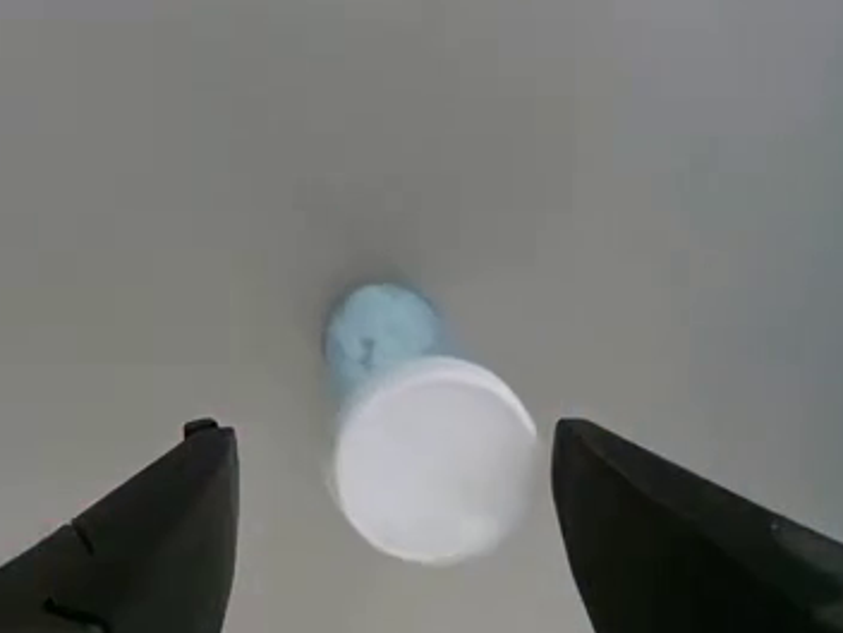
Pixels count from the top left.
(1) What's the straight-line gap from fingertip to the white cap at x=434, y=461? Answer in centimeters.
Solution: The white cap at x=434, y=461 is 1.1 cm away.
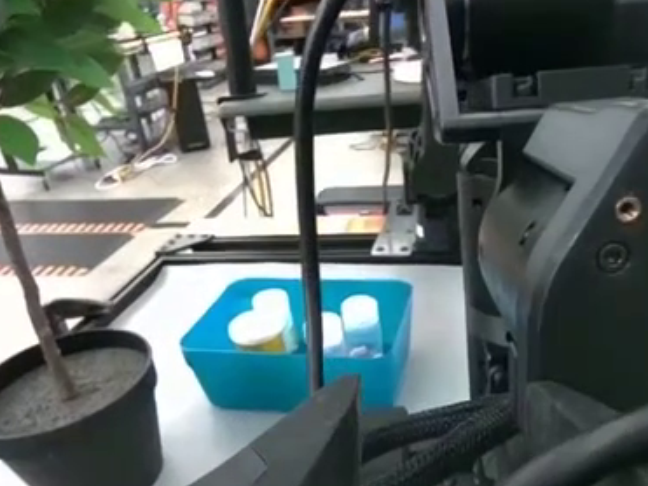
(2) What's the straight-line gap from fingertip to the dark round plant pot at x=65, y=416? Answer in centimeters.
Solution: The dark round plant pot at x=65, y=416 is 35.1 cm away.
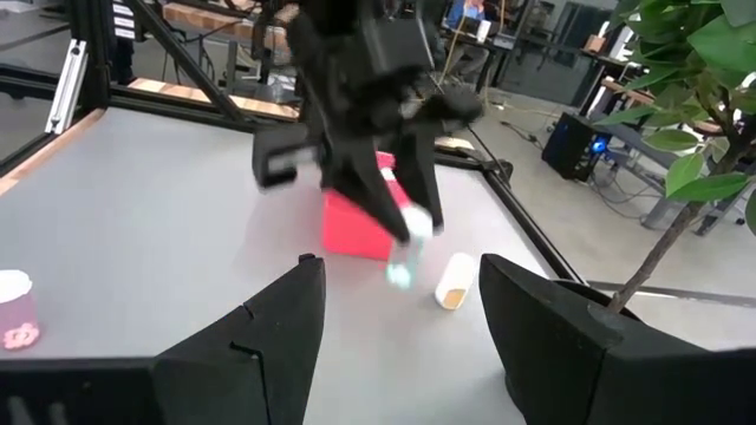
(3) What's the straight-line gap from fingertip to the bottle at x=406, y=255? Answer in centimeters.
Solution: The bottle at x=406, y=255 is 18.5 cm away.
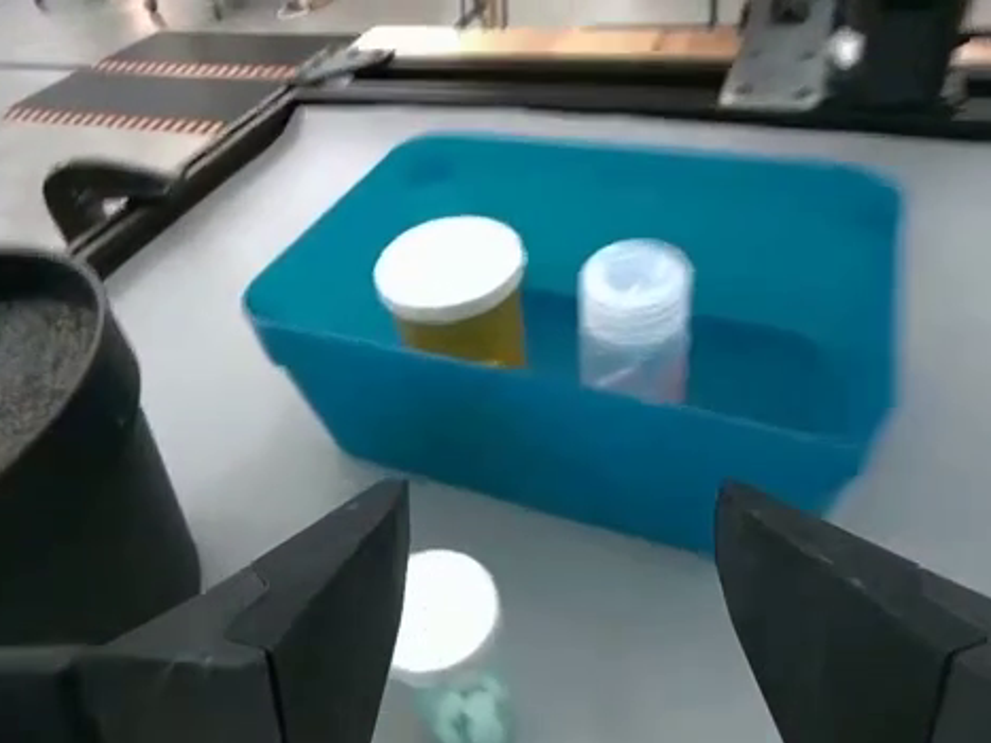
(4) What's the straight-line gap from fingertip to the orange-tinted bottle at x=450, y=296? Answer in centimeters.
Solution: The orange-tinted bottle at x=450, y=296 is 10.4 cm away.
